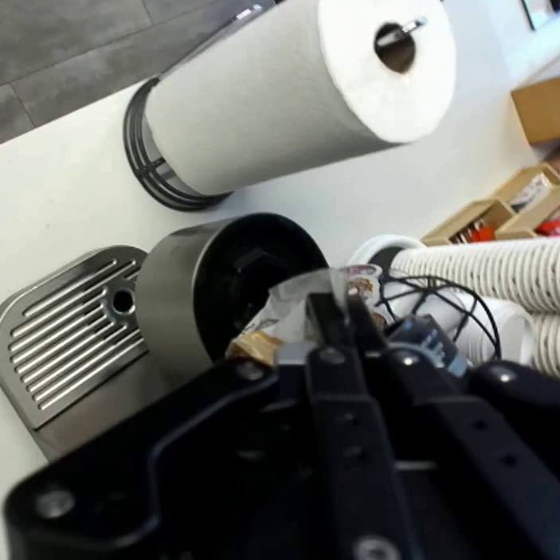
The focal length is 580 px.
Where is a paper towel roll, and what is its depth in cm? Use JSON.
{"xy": [284, 103], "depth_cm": 45.1}
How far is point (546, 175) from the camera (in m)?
1.055
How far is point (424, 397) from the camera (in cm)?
10.9
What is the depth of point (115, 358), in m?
0.603
